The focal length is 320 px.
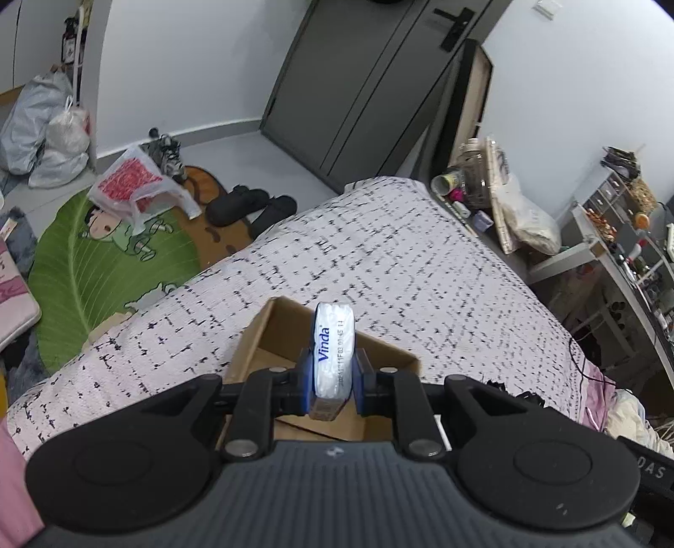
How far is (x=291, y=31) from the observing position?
3.647 feet

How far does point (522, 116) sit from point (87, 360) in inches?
51.26

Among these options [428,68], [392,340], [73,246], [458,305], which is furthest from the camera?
[428,68]

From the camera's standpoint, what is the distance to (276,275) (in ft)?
1.285

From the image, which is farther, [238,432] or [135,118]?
[135,118]

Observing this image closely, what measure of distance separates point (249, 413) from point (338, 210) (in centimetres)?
47.6

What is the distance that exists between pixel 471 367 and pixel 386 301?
0.169 meters

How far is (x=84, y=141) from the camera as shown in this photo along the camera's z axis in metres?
0.774

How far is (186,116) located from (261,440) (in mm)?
1411

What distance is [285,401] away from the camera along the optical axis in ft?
0.317

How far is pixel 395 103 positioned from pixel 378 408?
1288mm

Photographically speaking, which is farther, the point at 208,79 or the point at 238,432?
the point at 208,79

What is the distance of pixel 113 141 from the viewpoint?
0.884 metres

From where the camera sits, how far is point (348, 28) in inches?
40.30

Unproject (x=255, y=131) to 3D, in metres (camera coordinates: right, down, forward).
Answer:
(-0.417, -0.797, 1.502)

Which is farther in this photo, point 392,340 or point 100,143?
point 100,143

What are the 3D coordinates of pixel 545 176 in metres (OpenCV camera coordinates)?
(0.771, -0.382, 0.909)

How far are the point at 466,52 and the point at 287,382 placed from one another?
898 mm

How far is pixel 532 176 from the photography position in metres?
0.940

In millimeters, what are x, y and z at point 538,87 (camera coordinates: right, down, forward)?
(722, -683, 774)

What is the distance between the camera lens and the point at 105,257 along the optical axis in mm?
749

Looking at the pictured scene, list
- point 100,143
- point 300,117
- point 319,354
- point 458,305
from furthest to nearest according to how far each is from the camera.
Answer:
point 300,117, point 100,143, point 458,305, point 319,354

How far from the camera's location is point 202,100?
1094mm
